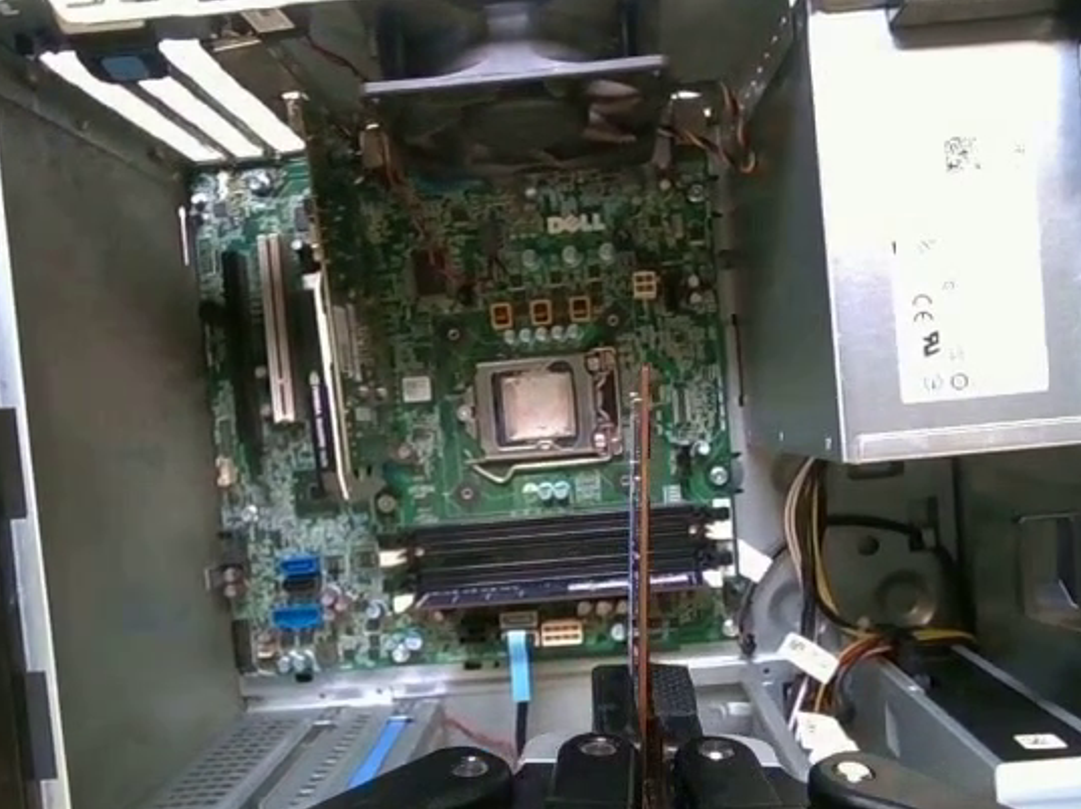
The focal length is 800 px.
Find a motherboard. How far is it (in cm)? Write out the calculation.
Position in the image: (427, 347)
Endpoints: (214, 408), (723, 380)
Size in the image = √((723 − 214)² + (408 − 380)²) = 510 px
True size ≈ 24.1 cm
Depth = focal length × true size ÷ size in the image = 800 × 24.1 ÷ 510 = 37.8 cm
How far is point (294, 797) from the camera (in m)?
0.296
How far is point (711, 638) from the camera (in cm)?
37.9
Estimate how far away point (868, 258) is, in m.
0.228
